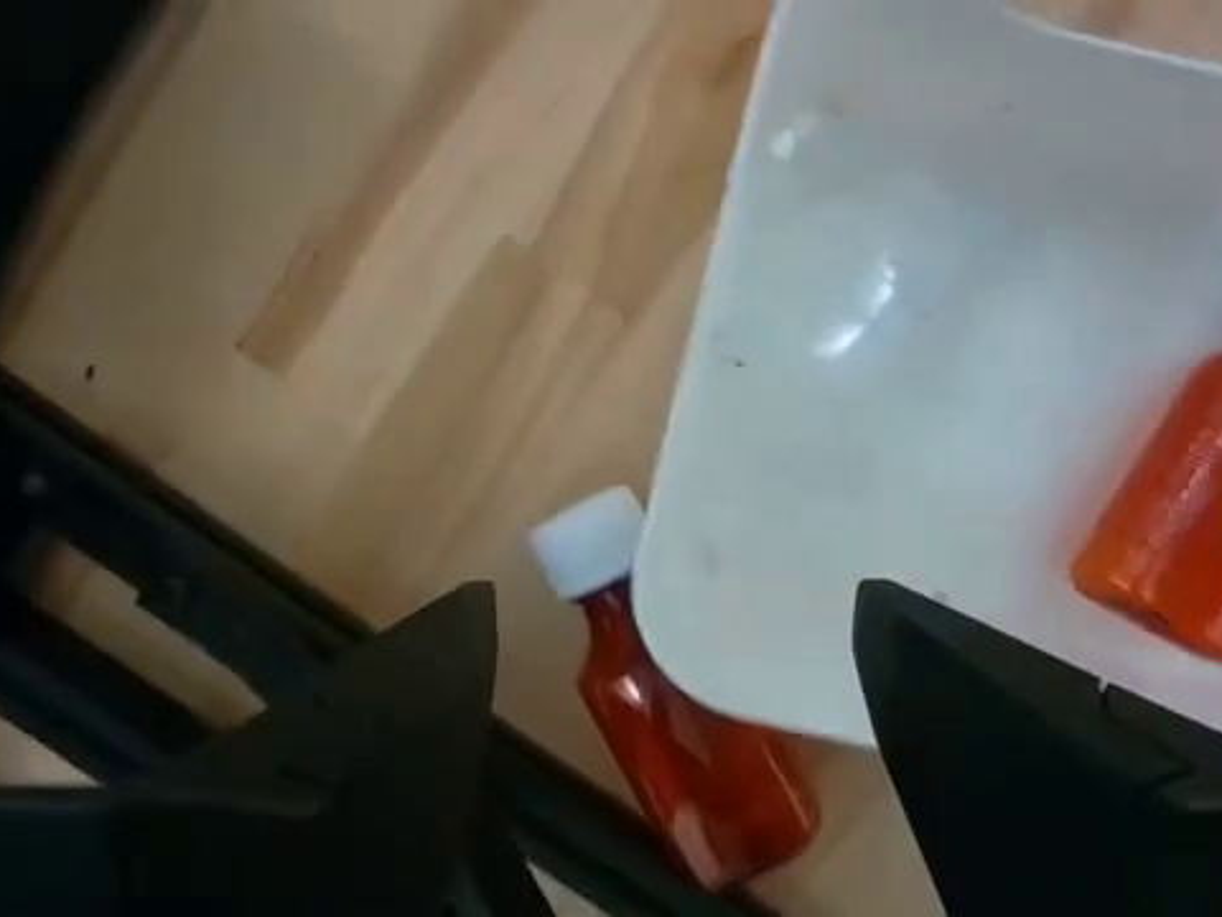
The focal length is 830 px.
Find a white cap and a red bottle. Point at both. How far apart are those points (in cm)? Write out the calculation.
White cap: at (584, 543), depth ≈ 21.8 cm
Red bottle: at (719, 788), depth ≈ 21.9 cm
Gap in the image plane ≈ 7.5 cm
Depth gap = 21.9 - 21.8 = 0.1 cm
Distance = √(gap in the image plane² + depth gap²) = √(7.5² + 0.1²) = 7.5 cm
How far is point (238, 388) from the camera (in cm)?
23.5
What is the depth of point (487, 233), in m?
0.221
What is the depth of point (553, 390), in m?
0.227
